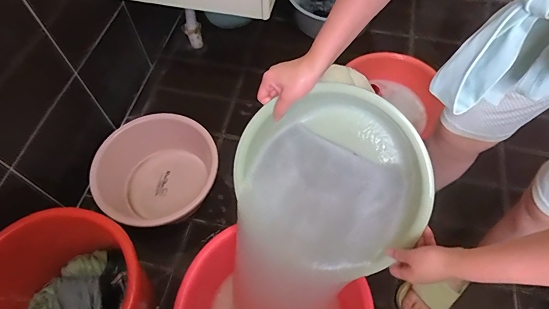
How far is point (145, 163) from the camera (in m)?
0.975
